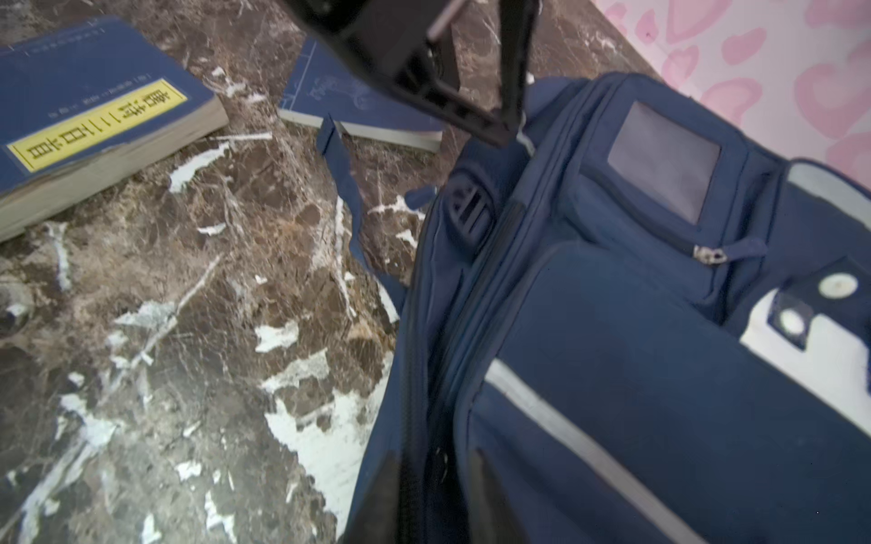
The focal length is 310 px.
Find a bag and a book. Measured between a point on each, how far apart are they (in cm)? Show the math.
Bag: at (627, 386), depth ≈ 14.3 cm
Book: at (322, 89), depth ≈ 24.9 cm
Offset in the image plane ≈ 26.3 cm
Depth offset = 24.9 − 14.3 = 10.6 cm
Total distance = √(offset in the image plane² + depth offset²) = √(26.3² + 10.6²) = 28.4 cm
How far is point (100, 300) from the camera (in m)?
0.167
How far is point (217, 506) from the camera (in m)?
0.142
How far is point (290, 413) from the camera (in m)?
0.163
